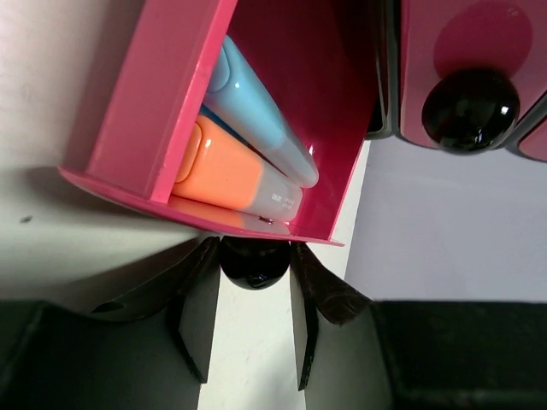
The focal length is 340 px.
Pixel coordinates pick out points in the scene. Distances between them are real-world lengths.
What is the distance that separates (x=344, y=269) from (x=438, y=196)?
0.214 meters

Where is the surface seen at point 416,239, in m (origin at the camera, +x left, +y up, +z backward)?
(-0.270, -0.057, -0.604)

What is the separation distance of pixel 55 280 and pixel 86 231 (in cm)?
1.5

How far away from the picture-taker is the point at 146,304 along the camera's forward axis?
7.6 cm

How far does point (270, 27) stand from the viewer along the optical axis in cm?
14.0

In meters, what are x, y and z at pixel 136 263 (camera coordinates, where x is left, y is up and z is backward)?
(0.045, -0.019, -0.115)

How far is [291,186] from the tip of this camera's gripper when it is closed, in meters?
0.037

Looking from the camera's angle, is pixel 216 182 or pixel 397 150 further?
pixel 397 150

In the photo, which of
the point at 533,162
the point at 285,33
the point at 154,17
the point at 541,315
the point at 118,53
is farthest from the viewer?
the point at 533,162

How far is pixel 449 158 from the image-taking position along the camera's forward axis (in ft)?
1.943

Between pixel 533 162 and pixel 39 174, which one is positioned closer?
pixel 39 174

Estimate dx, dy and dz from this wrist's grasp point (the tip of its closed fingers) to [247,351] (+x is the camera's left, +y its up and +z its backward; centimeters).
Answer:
(0.8, -8.1, -7.9)

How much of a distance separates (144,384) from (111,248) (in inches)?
1.97

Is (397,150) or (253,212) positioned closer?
(253,212)

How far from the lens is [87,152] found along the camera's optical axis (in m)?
0.089

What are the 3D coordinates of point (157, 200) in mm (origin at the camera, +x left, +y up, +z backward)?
(22, 2, -67)

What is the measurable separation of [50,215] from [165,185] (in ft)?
0.124

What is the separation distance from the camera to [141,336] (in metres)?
0.058

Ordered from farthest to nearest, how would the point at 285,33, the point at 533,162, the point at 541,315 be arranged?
the point at 533,162 → the point at 285,33 → the point at 541,315

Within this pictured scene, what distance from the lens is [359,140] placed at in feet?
0.704

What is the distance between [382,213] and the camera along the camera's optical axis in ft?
2.051

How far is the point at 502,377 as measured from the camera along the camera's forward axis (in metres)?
0.030

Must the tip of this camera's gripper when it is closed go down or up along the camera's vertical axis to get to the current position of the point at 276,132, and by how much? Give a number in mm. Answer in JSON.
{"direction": "up", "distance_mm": 45}

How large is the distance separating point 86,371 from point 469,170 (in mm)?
660

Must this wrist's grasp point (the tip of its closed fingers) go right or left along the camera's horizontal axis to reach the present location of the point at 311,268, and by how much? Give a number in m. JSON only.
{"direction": "right", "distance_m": 0.019}

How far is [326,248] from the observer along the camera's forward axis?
1.350 feet

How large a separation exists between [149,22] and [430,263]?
2.055 feet
